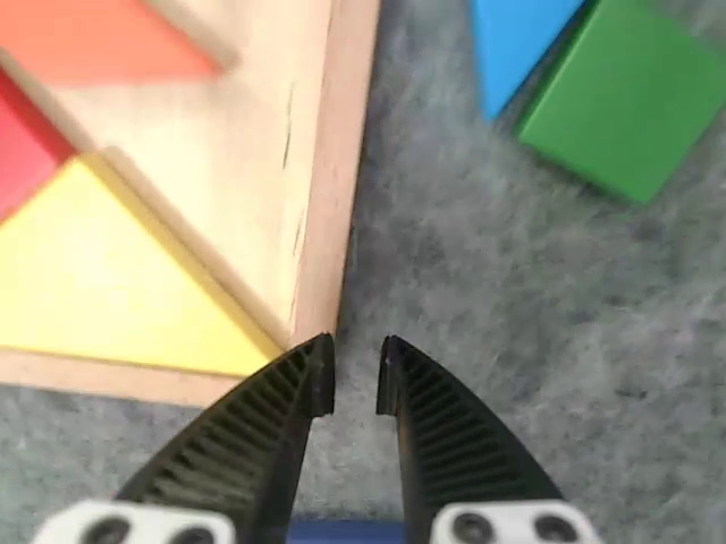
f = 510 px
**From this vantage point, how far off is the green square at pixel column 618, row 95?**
Around 4.4 inches

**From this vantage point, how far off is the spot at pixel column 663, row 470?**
Around 6.0 inches

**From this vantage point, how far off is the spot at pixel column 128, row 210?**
Around 4.7 inches

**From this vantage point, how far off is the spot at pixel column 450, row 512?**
Around 2.9 inches

